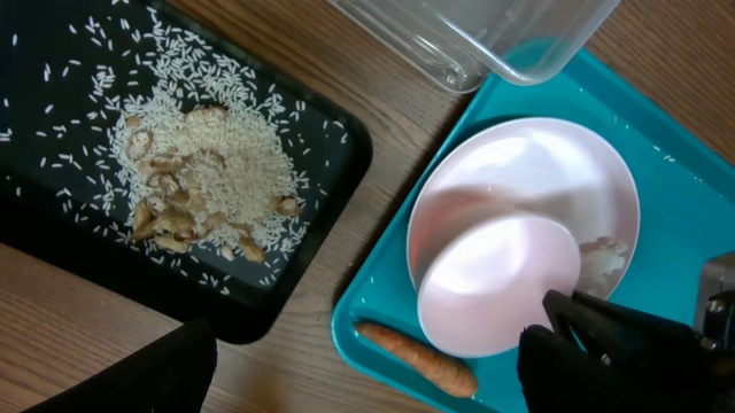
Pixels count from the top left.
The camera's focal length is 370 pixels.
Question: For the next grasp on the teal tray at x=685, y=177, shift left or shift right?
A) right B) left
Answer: A) right

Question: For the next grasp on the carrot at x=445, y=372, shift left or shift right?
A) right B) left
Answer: A) right

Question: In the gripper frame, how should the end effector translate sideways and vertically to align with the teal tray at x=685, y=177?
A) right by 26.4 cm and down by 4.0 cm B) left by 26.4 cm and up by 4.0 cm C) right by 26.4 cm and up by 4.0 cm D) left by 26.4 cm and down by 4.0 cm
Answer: A) right by 26.4 cm and down by 4.0 cm

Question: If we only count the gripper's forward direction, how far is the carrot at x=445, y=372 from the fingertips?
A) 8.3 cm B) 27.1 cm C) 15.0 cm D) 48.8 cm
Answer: C) 15.0 cm

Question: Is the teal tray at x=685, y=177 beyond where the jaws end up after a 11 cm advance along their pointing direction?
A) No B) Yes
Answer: B) Yes

